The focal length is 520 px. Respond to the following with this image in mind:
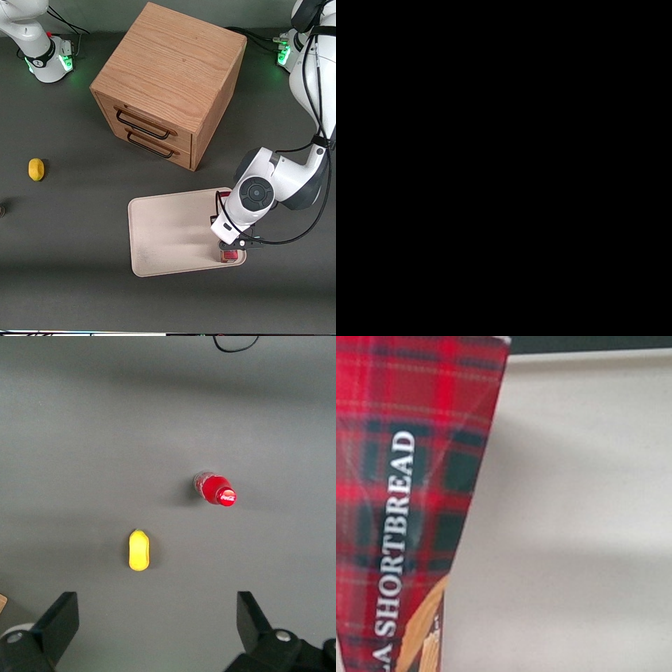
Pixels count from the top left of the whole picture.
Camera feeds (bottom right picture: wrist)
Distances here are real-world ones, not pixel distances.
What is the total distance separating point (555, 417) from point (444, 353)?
136mm

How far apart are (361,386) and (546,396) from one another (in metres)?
0.143

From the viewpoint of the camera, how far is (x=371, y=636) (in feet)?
0.354

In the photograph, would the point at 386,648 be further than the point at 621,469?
No

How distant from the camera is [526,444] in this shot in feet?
0.779

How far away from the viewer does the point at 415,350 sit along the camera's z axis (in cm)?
10.6

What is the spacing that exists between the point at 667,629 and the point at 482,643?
8.7 centimetres

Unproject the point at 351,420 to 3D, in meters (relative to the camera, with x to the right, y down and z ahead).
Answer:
(-0.031, -0.017, 0.105)

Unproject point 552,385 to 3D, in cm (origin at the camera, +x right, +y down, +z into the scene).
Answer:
(2.0, -5.1, 23.9)

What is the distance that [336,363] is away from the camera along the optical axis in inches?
4.10

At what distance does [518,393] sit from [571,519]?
0.060m

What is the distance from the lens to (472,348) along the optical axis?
4.31 inches

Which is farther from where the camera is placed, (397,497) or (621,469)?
(621,469)

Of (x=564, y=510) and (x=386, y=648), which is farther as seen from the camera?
(x=564, y=510)

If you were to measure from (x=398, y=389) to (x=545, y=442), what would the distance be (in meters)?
0.139

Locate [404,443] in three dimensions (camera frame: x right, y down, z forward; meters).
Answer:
(-0.020, -0.012, 0.107)

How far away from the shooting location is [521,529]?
0.783 ft

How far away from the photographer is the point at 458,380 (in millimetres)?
109

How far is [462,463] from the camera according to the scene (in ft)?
0.365

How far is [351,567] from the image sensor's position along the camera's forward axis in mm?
106

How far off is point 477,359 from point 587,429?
0.139m
